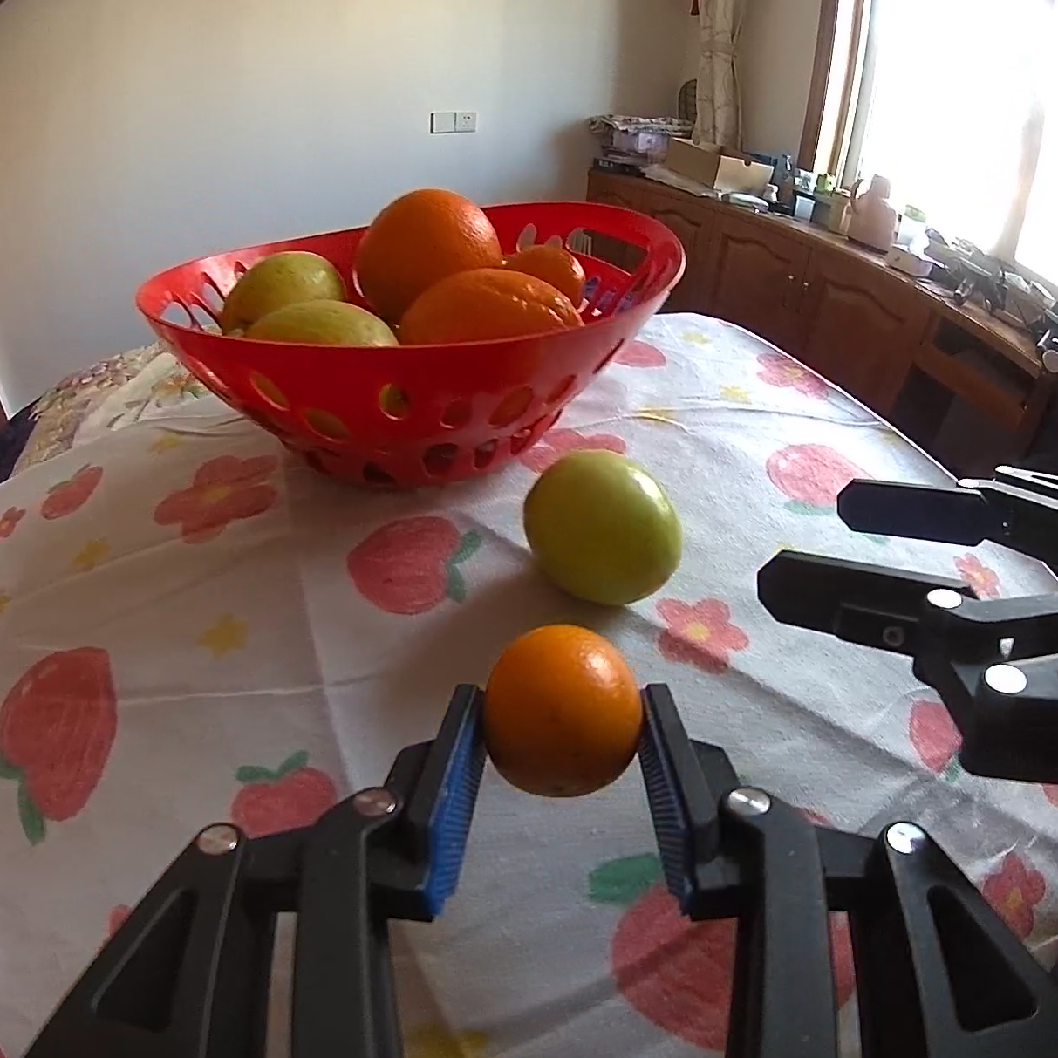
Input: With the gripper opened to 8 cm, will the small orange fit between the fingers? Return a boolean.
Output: true
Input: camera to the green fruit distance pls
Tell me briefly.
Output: Its depth is about 16.2 cm.
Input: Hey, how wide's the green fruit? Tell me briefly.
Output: Around 4.8 cm across.
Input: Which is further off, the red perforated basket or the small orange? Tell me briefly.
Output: the red perforated basket
